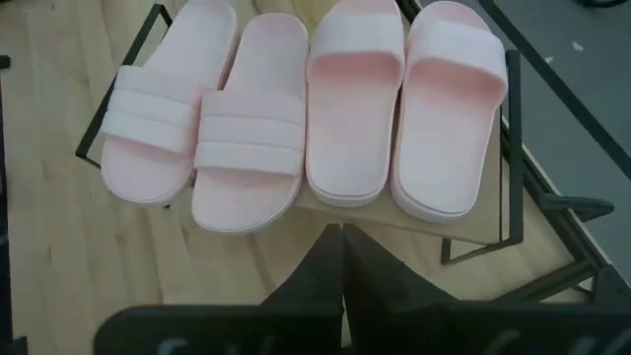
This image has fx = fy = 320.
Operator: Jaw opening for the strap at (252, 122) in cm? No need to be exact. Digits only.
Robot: 9
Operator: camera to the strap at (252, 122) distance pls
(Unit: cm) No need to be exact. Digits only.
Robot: 28
